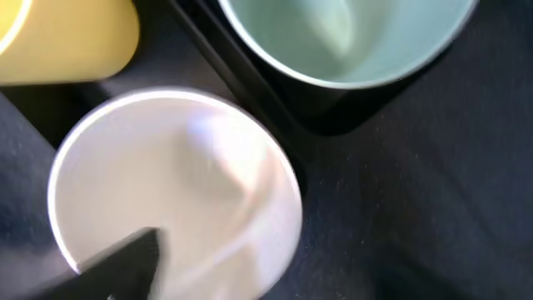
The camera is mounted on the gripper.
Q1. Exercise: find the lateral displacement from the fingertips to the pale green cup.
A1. right: 0.042 m

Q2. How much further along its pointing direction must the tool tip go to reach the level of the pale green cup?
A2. about 0.094 m

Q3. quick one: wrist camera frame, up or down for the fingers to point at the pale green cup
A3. up

